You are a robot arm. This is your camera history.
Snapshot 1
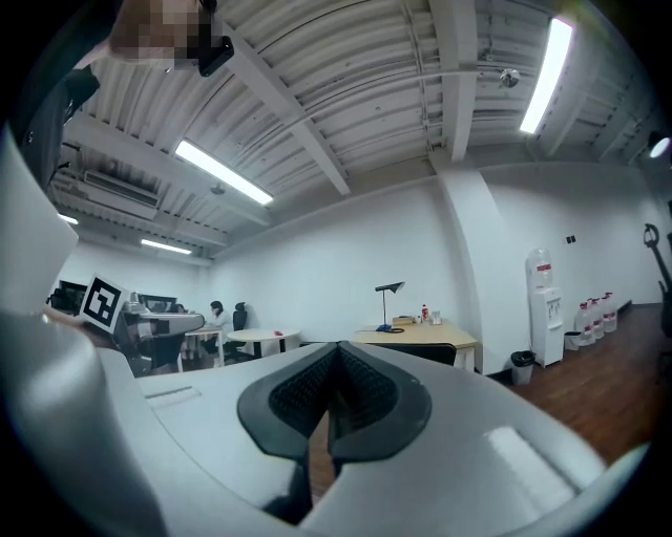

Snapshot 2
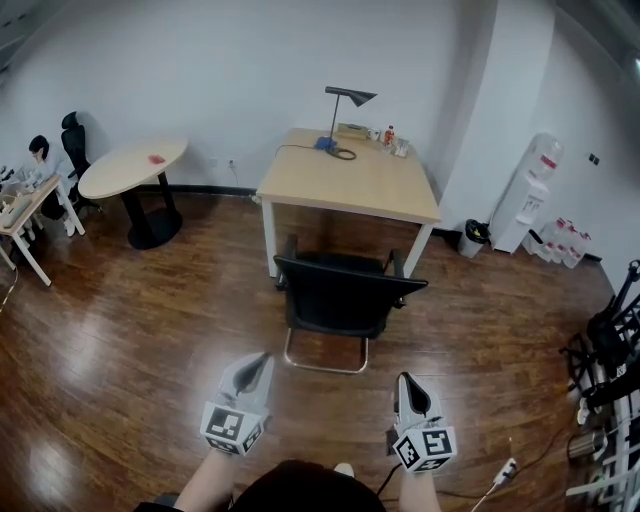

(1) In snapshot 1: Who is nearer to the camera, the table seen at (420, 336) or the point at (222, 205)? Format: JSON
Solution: {"result": "table seen at (420, 336)"}
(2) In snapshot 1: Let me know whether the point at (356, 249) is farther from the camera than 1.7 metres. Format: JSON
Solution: {"result": true}
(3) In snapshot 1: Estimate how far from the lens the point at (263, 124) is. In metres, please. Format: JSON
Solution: {"result_m": 1.4}
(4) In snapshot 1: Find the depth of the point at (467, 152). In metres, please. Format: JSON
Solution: {"result_m": 1.6}
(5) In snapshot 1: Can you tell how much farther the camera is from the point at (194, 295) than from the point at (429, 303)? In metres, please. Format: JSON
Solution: {"result_m": 2.3}
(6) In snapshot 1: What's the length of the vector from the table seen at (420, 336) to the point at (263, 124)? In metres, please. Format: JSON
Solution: {"result_m": 2.7}
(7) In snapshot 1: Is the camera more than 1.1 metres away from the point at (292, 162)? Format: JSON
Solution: {"result": true}
